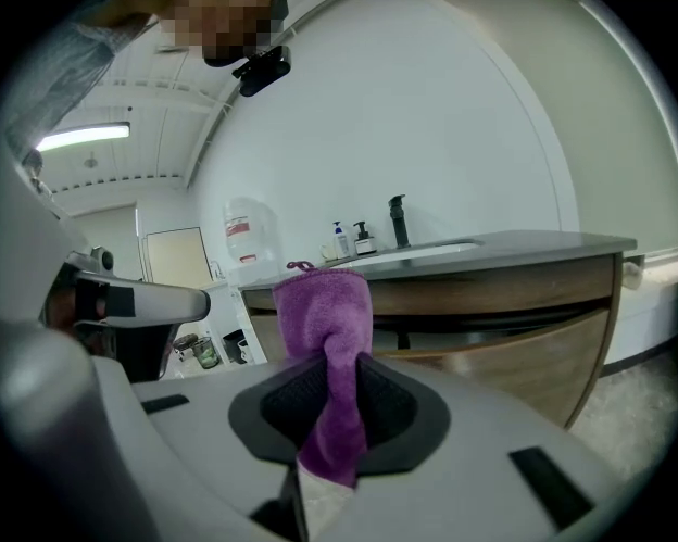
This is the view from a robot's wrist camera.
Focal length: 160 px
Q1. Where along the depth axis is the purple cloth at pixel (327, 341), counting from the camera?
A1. approx. 98 mm

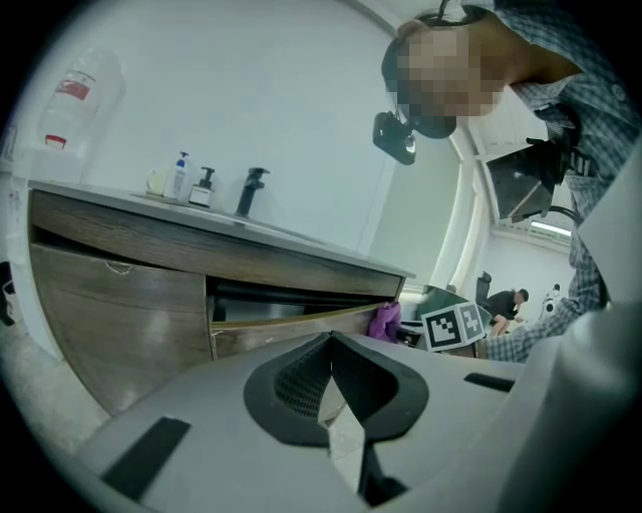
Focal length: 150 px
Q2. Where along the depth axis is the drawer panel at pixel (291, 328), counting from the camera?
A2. approx. 197 mm

